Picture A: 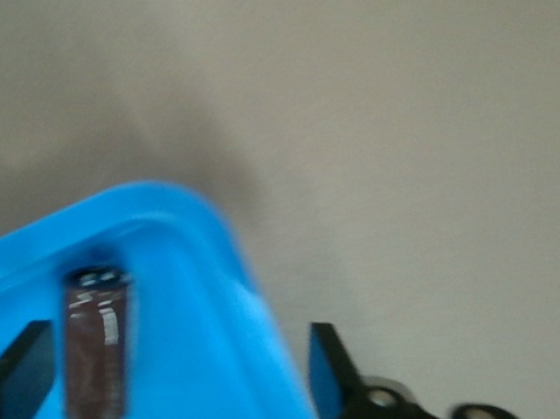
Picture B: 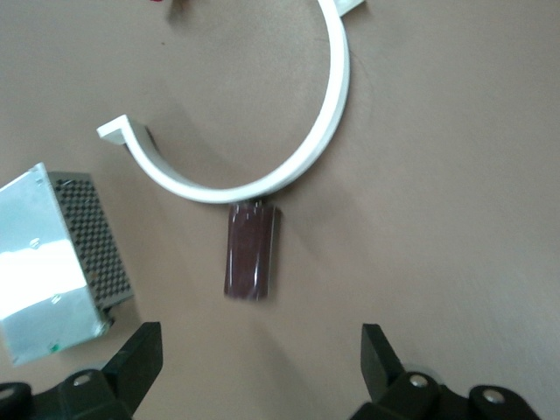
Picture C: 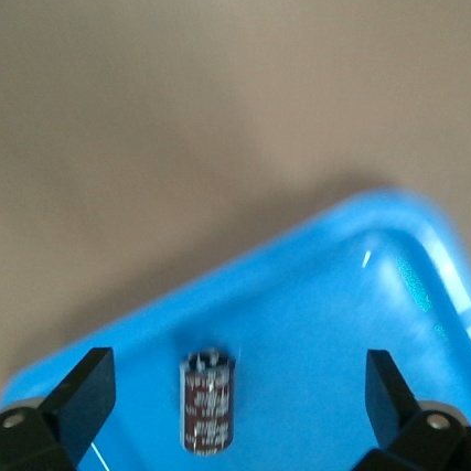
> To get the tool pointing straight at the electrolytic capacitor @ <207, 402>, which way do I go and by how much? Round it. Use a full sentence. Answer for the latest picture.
Before approaching the electrolytic capacitor @ <207, 402>, the arm must first move 2 cm to the left and 4 cm down.
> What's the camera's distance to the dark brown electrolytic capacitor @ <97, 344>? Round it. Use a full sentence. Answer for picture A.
The z-distance from the camera to the dark brown electrolytic capacitor @ <97, 344> is 18 cm.
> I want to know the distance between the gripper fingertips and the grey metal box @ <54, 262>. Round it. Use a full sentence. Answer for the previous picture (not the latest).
From the end effector fingertips to the grey metal box @ <54, 262> it is 18 cm.
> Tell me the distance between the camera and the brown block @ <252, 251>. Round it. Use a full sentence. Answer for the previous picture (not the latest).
The z-distance from the camera to the brown block @ <252, 251> is 22 cm.
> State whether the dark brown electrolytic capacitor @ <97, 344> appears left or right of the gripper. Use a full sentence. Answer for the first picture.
Relative to the gripper, the dark brown electrolytic capacitor @ <97, 344> is on the left.
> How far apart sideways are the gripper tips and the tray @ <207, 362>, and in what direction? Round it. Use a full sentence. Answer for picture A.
The left/right displacement of the tray @ <207, 362> relative to the tool tip is 1 cm to the right.
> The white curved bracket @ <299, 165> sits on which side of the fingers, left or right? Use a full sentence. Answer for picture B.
The white curved bracket @ <299, 165> lies to the gripper's right.
